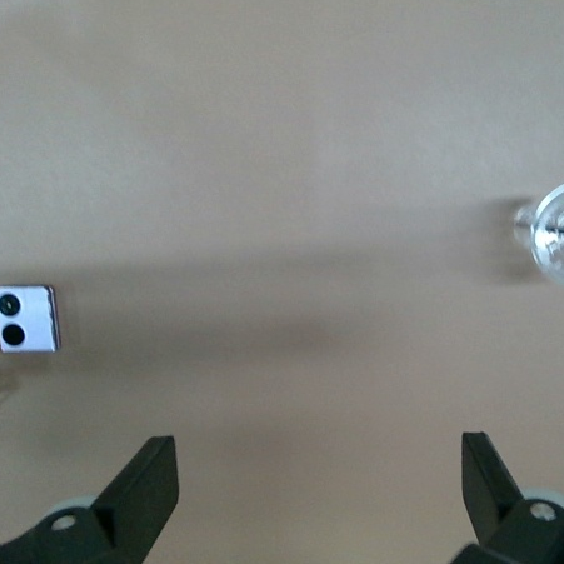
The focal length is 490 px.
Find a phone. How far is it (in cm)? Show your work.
Pixel: (26, 319)
Endpoints: (24, 287), (27, 352)
Size in the image = √((27 - 24)² + (352 - 287)²) = 65 px
Real size ≈ 8.6 cm
Depth = focal length · real size / size in the image = 490 · 8.6 / 65 = 64.8 cm
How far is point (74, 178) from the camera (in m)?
0.604
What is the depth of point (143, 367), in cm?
63.3
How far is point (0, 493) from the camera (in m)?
0.680
